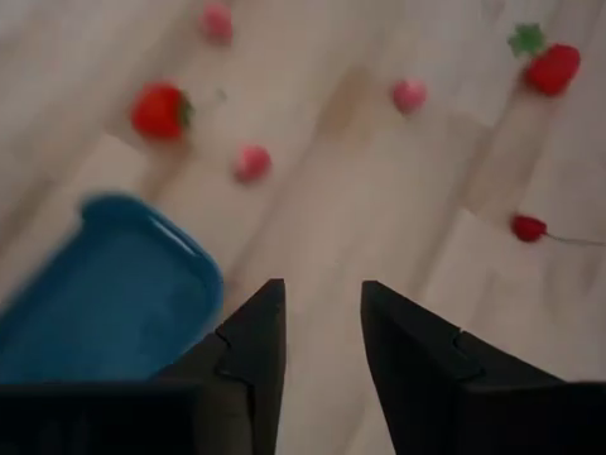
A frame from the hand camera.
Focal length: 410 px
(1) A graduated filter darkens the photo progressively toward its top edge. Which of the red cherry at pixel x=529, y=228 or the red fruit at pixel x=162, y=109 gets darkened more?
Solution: the red fruit
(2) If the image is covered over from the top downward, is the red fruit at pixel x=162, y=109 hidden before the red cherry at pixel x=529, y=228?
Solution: yes
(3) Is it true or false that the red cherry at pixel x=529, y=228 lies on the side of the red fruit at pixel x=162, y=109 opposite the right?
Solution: false
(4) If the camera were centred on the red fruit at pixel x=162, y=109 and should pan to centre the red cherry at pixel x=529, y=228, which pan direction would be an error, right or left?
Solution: left
